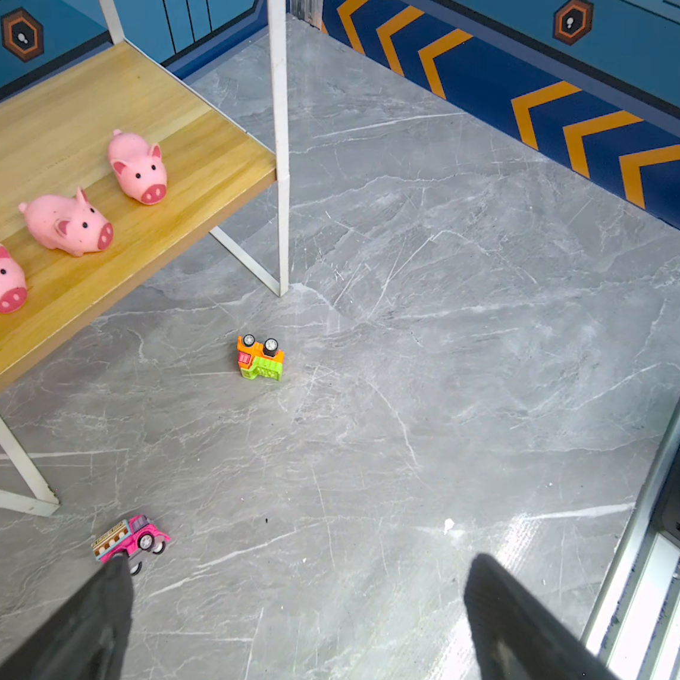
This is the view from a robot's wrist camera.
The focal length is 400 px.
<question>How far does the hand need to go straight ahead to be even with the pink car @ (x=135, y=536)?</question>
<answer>15.7 cm.</answer>
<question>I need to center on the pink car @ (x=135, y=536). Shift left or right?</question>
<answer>Left.</answer>
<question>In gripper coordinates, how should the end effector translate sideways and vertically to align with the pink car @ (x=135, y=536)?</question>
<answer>12.6 cm left; 17.3 cm down.</answer>
